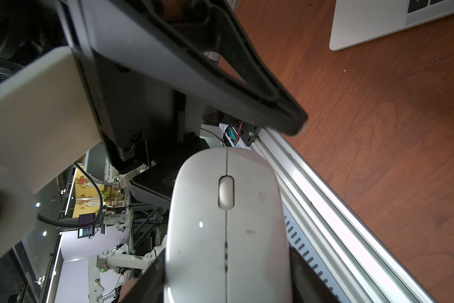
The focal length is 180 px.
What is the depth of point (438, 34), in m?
0.203
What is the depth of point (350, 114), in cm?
27.6
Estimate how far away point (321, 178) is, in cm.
31.2
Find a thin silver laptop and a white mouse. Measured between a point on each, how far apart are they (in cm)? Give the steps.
Thin silver laptop: at (364, 19), depth ≈ 25.9 cm
White mouse: at (228, 276), depth ≈ 7.2 cm
Difference in the image plane ≈ 30.2 cm
Depth difference = 25.9 - 7.2 = 18.7 cm
Straight-line distance = √(difference in the image plane² + depth difference²) = √(30.2² + 18.7²) = 35.5 cm
